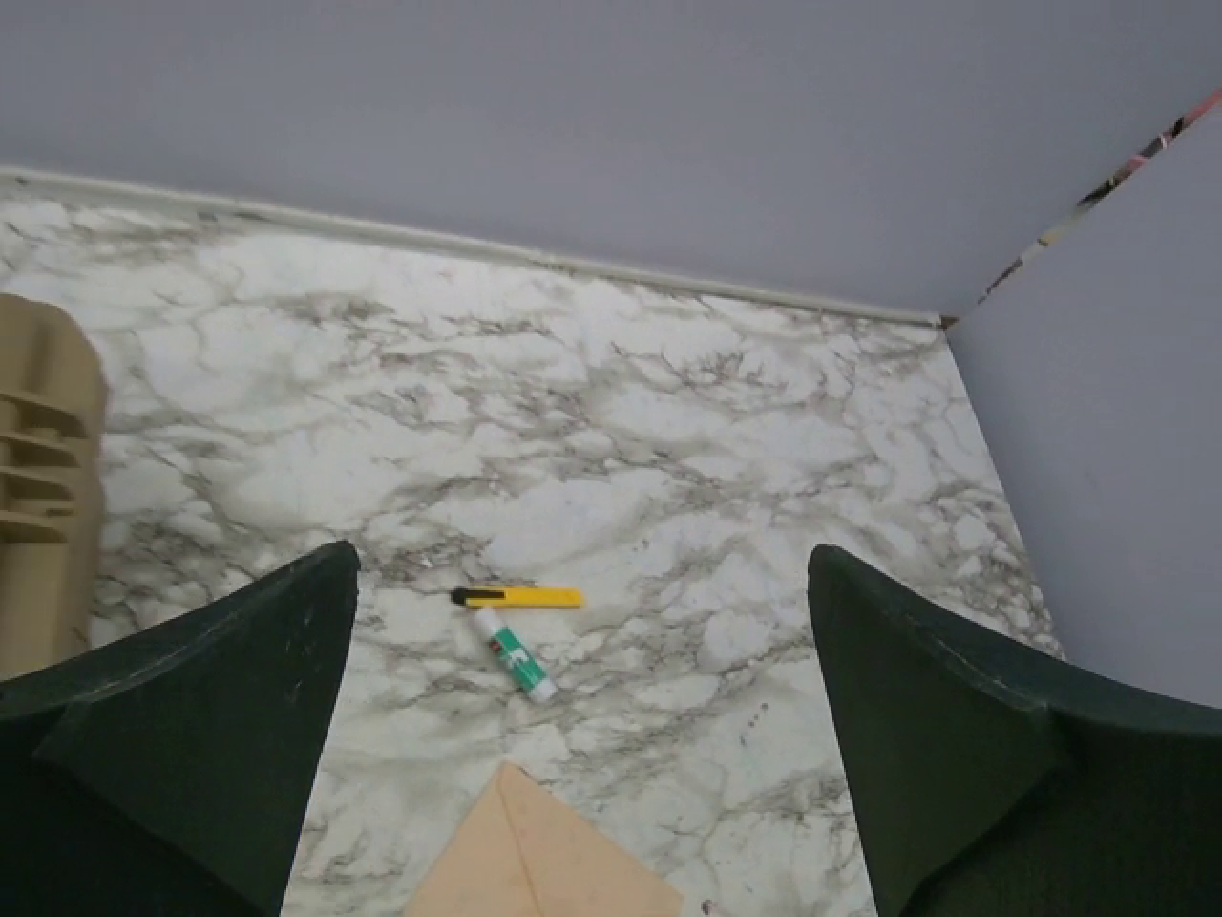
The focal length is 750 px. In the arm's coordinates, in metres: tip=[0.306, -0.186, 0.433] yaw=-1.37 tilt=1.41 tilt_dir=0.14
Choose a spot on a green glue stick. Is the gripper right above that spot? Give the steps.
Green glue stick: pixel (516, 658)
Spot straight below the gripper: (377, 792)
Offset right in the picture ≈ 0.082 m
Offset up in the picture ≈ 0.093 m
Picture right, in the arm's axes = (cos(yaw), sin(yaw)) = (cos(-1.37), sin(-1.37)) = (0.199, -0.980)
Picture up, in the arm's axes = (-sin(yaw), cos(yaw)) = (0.980, 0.199)
Move = offset right × picture right + offset up × picture up = 0.082 × (0.199, -0.980) + 0.093 × (0.980, 0.199) = (0.107, -0.062) m
Goal = tip + move = (0.306, -0.186) + (0.107, -0.062) = (0.413, -0.248) m
Distance to move = √(0.107² + (-0.062)²) = 0.124 m
Lined up (within 0.02 m)? 0.124 ≥ 0.02, so no
